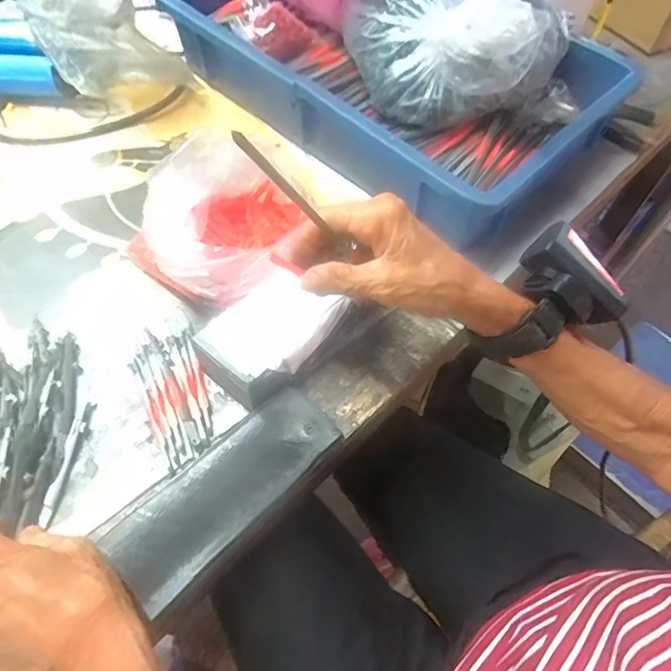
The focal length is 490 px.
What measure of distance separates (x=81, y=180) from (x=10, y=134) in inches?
3.67

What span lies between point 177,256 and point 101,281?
10.8cm

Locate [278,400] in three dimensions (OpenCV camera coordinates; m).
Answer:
(-0.041, 0.050, 0.360)

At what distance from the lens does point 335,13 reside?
53.4 centimetres

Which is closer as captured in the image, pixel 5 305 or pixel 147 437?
pixel 147 437

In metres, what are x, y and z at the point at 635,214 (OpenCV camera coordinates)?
(0.697, -0.273, 1.128)

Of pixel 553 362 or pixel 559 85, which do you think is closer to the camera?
pixel 553 362

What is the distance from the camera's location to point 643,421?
31.5 cm

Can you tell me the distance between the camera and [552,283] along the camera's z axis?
302mm

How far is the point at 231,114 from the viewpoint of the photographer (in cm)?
56.6

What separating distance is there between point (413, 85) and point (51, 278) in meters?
0.345

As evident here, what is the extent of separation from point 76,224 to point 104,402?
191 mm

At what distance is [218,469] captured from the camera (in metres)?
0.324

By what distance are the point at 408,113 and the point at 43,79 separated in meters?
0.368

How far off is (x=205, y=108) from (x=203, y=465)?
16.29 inches

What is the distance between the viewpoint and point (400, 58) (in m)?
0.441

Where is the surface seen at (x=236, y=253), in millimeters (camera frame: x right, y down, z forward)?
(-70, -56, 365)

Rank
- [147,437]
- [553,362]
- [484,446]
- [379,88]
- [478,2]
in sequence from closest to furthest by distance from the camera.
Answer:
[553,362], [147,437], [478,2], [379,88], [484,446]

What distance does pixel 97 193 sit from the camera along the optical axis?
490mm

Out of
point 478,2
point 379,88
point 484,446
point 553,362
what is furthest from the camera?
point 484,446

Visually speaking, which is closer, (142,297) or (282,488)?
(282,488)

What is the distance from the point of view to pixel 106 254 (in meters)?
0.449

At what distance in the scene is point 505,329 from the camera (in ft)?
1.025
